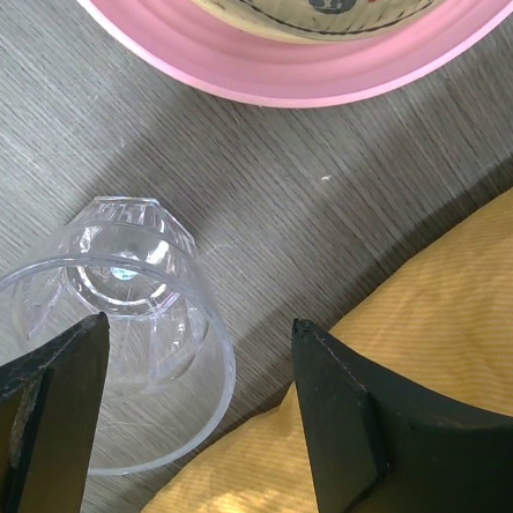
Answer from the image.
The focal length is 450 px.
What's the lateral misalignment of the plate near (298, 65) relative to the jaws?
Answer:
To be in line with the plate near (298, 65), the fingertips should slide 3.6cm right.
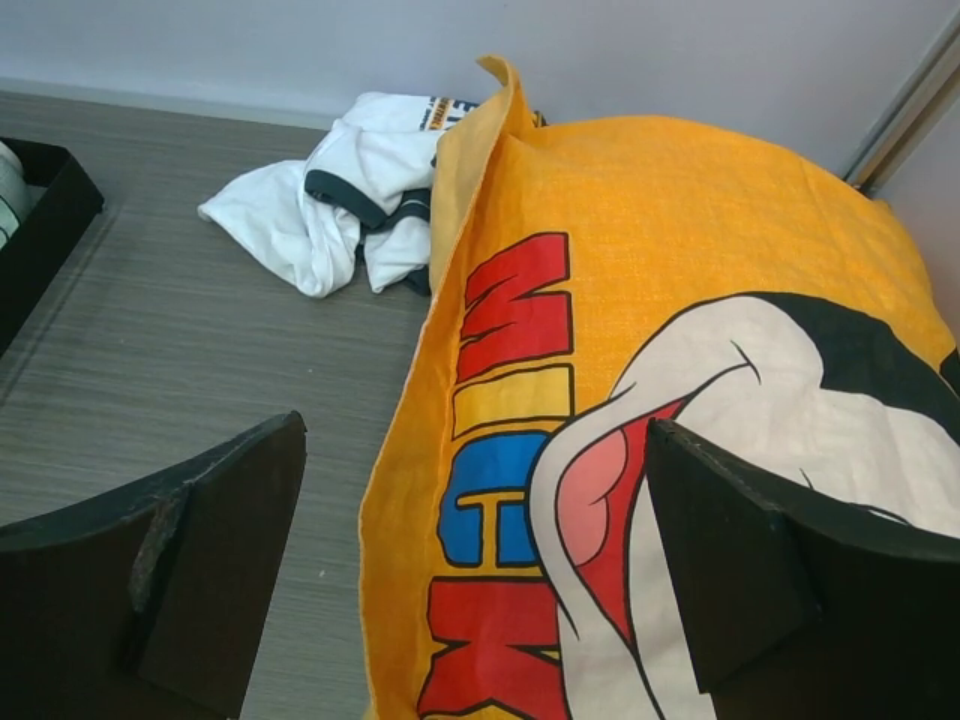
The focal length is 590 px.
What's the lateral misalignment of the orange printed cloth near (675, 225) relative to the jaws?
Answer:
To be in line with the orange printed cloth near (675, 225), the fingertips should slide 10.6cm right.
